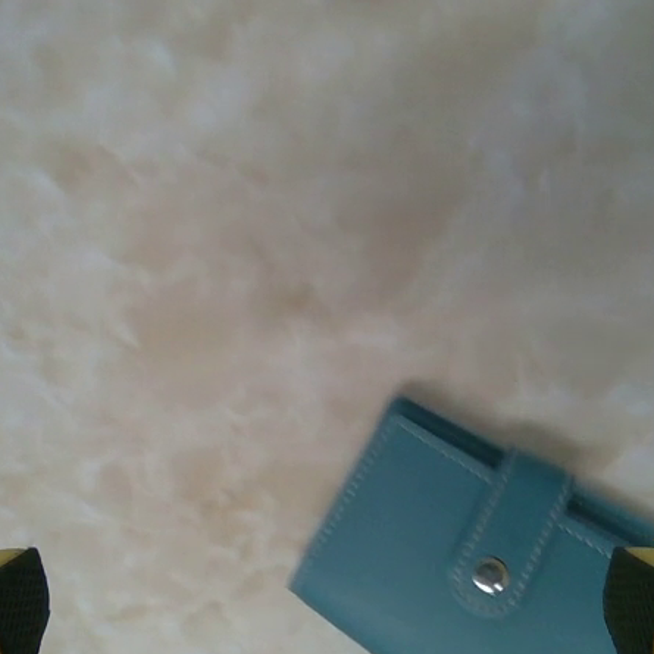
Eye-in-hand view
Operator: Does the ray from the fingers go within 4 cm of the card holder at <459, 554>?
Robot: no
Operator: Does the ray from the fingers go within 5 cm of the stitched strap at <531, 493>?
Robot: no
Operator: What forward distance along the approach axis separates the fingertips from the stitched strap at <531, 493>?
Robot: Approx. 66 mm.
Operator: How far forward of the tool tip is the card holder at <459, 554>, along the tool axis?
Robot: Approx. 62 mm.
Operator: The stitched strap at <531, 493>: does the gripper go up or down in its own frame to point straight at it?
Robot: Down.
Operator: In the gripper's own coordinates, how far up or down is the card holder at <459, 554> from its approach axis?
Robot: Down 56 mm.
